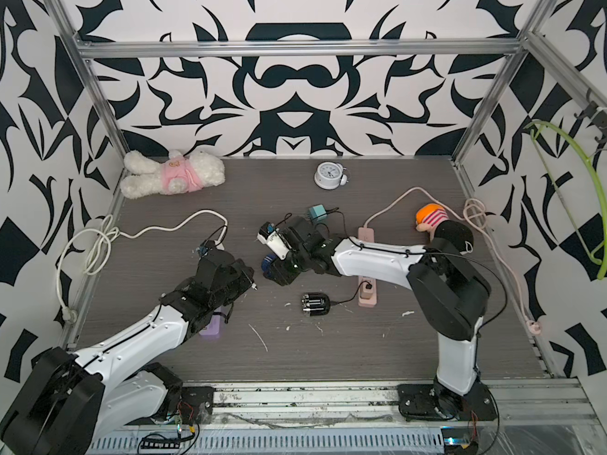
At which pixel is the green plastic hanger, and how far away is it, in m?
(533, 135), 0.888 m
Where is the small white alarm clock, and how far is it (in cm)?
(328, 175), 112.6 cm
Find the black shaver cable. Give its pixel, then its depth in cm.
(368, 285), 84.3 cm
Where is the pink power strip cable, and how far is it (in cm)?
(474, 210), 113.3 cm
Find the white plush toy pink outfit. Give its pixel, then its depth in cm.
(144, 177), 103.3 cm
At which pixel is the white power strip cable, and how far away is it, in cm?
(68, 314), 89.1 cm
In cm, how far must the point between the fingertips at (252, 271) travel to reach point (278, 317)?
13.4
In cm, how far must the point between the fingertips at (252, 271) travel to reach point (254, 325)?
13.4
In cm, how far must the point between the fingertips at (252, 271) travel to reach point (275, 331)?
15.6
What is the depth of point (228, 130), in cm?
116.9
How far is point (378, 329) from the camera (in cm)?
86.1
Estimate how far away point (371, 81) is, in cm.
104.4
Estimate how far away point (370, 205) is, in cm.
108.2
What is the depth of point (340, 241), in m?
0.681
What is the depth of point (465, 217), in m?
1.020
